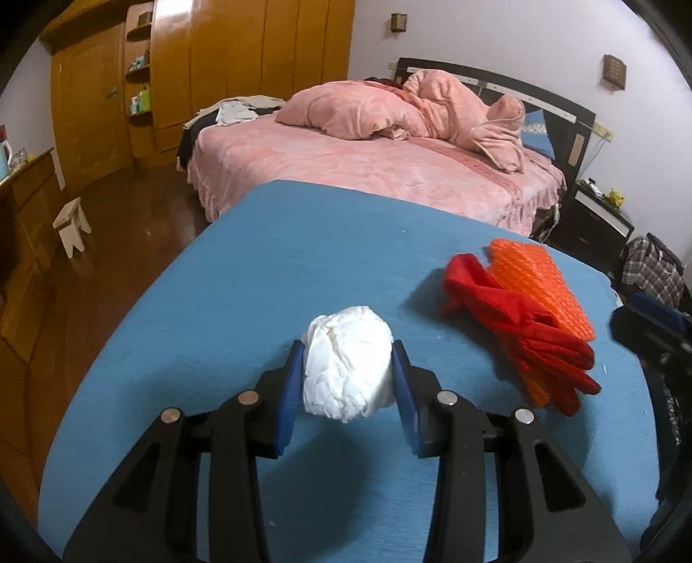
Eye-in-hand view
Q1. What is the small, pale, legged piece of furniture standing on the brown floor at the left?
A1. It is a small stool.

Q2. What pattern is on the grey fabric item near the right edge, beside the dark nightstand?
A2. It has a plaid, checked pattern.

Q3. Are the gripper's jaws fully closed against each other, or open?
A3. Partly open

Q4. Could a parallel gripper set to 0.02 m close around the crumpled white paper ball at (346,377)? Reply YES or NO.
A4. NO

